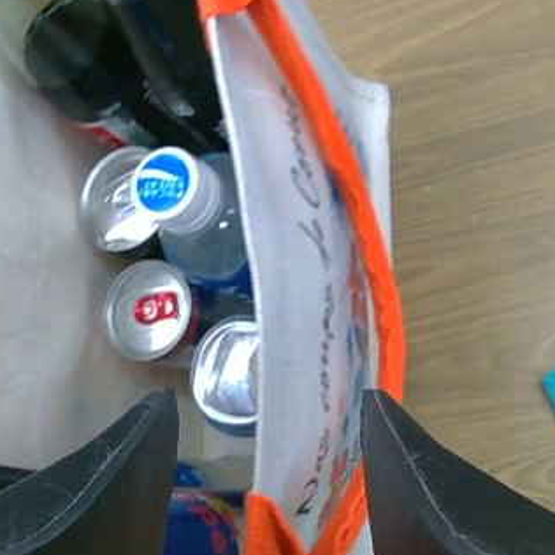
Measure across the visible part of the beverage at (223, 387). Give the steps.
Real size ≈ 5.0 cm
Edge pixels: (223, 430), (225, 320)
Size in the image = √((225 − 223)² + (430 − 320)²) = 110 px
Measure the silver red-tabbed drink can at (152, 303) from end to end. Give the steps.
Real size ≈ 5.1 cm
Edge pixels: (148, 360), (156, 260)
Size in the image = √((156 − 148)² + (360 − 260)²) = 100 px
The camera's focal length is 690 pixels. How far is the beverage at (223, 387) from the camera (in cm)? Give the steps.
Depth = focal length × real size / size in the image = 690 × 5.0 / 110 = 31.4 cm
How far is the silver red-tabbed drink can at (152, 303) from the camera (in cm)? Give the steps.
Depth = focal length × real size / size in the image = 690 × 5.1 / 100 = 35.2 cm
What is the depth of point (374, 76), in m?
0.475
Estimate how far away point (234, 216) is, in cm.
29.2
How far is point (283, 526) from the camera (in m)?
0.188
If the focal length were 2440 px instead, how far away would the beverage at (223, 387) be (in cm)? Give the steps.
Depth = focal length × real size / size in the image = 2440 × 5.0 / 110 = 110.9 cm
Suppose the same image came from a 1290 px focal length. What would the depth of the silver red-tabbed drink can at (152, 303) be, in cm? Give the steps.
Depth = focal length × real size / size in the image = 1290 × 5.1 / 100 = 65.8 cm
